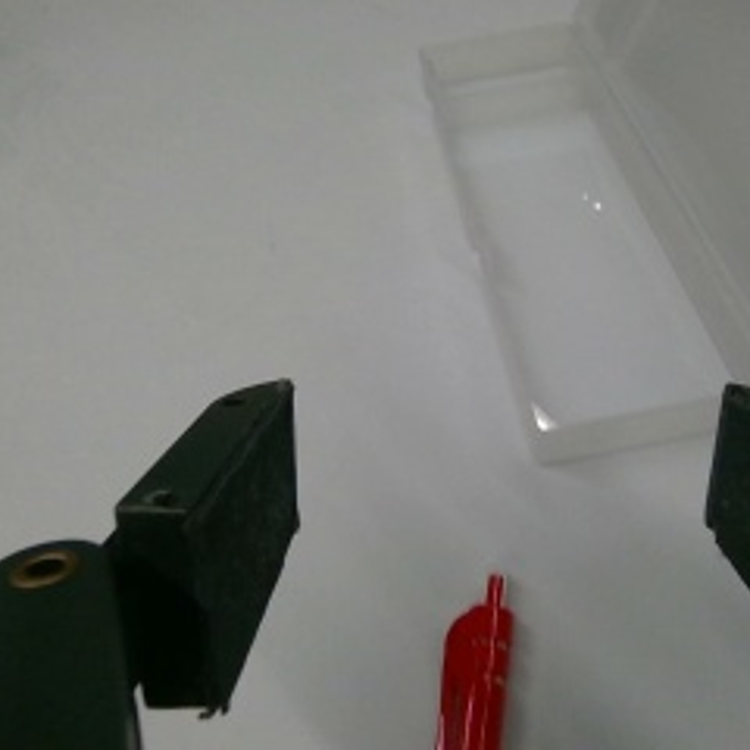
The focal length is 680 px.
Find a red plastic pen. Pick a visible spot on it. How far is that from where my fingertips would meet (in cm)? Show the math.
Where the fingertips would meet: pixel (490, 414), depth ≈ 11.2 cm
Red plastic pen: pixel (479, 664), depth ≈ 16.2 cm
Forward = object depth − fingertip depth = 16.2 − 11.2 = 5.0 cm
Right of the fingertips ≈ 0.2 cm
Down from the fingertips ≈ 6.3 cm
Total distance = √(forward² + right² + down²) = √(5.0² + 0.2² + 6.3²) = 8.0 cm
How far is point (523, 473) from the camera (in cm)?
19.9
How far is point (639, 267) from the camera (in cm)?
24.3
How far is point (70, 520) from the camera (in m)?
0.204
